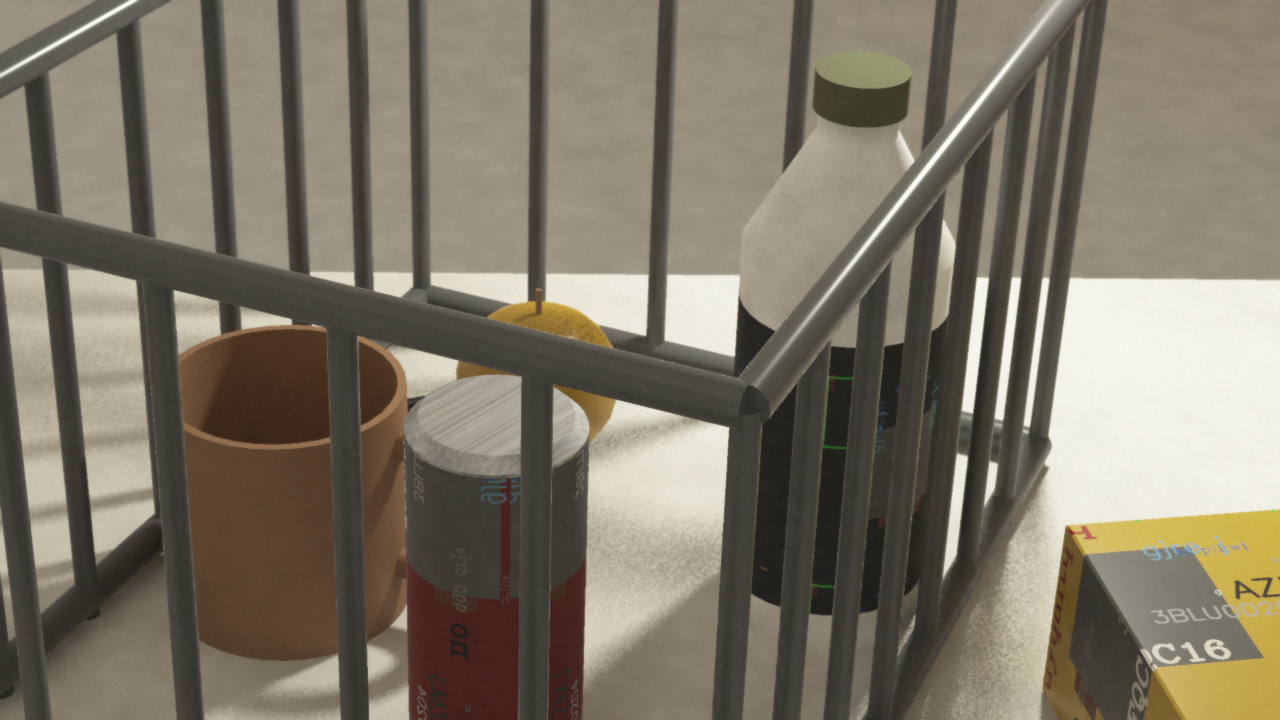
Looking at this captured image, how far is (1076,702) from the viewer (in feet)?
2.516

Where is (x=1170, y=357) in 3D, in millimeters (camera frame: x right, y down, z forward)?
(222, -1, 1002)

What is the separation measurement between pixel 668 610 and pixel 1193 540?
0.183m

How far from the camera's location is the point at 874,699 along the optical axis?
758 millimetres

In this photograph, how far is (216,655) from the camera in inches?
31.57

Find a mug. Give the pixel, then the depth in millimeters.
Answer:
[286,490], 768 millimeters

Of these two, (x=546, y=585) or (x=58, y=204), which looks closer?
(x=546, y=585)

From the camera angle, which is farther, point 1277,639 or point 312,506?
point 312,506

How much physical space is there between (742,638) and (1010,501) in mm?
316

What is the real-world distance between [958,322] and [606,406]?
0.640 feet

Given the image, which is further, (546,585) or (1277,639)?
(1277,639)

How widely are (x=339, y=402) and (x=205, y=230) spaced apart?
1.942 metres

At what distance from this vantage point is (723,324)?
1015 mm

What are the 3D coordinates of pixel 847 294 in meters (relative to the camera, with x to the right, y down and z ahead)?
(0.052, -0.016, 0.596)

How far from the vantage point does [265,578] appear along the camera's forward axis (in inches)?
30.87

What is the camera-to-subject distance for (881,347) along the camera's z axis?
2.114 ft

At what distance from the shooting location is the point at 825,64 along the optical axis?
0.750m

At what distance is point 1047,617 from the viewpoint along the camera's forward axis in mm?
836
